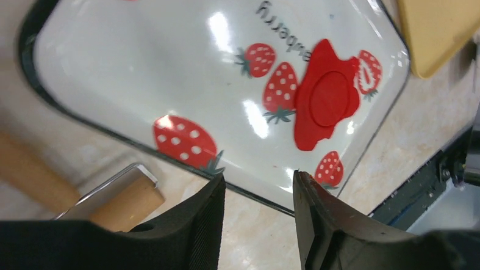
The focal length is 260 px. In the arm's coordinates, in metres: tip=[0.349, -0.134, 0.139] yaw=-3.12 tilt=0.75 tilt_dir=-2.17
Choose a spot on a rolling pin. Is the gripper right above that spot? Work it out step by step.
Rolling pin: pixel (25, 171)
Going straight down, the gripper lands at: (202, 132)
Offset right in the picture: about -0.128 m
Offset up in the picture: about -0.006 m
Picture right, in the arm's axes = (cos(yaw), sin(yaw)) = (cos(-3.12), sin(-3.12)) = (-1.000, -0.022)
Picture up, in the arm's axes = (-sin(yaw), cos(yaw)) = (0.022, -1.000)
Move = offset right * picture right + offset up * picture up = -0.128 * (-1.000, -0.022) + (-0.006) * (0.022, -1.000) = (0.128, 0.009) m
Target = tip + move = (0.349, -0.134) + (0.128, 0.009) = (0.477, -0.125) m
Distance to move = sqrt(0.128^2 + 0.009^2) = 0.128 m
Lined up (within 0.02 m)? 0.128 >= 0.02, so no
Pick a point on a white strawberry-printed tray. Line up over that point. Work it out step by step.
White strawberry-printed tray: pixel (246, 85)
Going straight down, the gripper lands at: (202, 132)
Offset right in the picture: about 0.046 m
Offset up in the picture: about 0.043 m
Picture right, in the arm's axes = (cos(yaw), sin(yaw)) = (cos(-3.12), sin(-3.12)) = (-1.000, -0.022)
Picture up, in the arm's axes = (-sin(yaw), cos(yaw)) = (0.022, -1.000)
Move = offset right * picture right + offset up * picture up = 0.046 * (-1.000, -0.022) + 0.043 * (0.022, -1.000) = (-0.045, -0.044) m
Target = tip + move = (0.349, -0.134) + (-0.045, -0.044) = (0.304, -0.178) m
Distance to move = sqrt((-0.045)^2 + (-0.044)^2) = 0.063 m
Already lined up (within 0.02 m)? 0.063 >= 0.02, so no
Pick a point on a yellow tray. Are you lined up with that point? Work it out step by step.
Yellow tray: pixel (442, 20)
Going straight down, the gripper lands at: (202, 132)
Offset right in the picture: about 0.370 m
Offset up in the picture: about 0.130 m
Picture right, in the arm's axes = (cos(yaw), sin(yaw)) = (cos(-3.12), sin(-3.12)) = (-1.000, -0.022)
Picture up, in the arm's axes = (-sin(yaw), cos(yaw)) = (0.022, -1.000)
Move = offset right * picture right + offset up * picture up = 0.370 * (-1.000, -0.022) + 0.130 * (0.022, -1.000) = (-0.367, -0.138) m
Target = tip + move = (0.349, -0.134) + (-0.367, -0.138) = (-0.018, -0.272) m
Distance to move = sqrt((-0.367)^2 + (-0.138)^2) = 0.392 m
Lined up (within 0.02 m)? 0.392 >= 0.02, so no
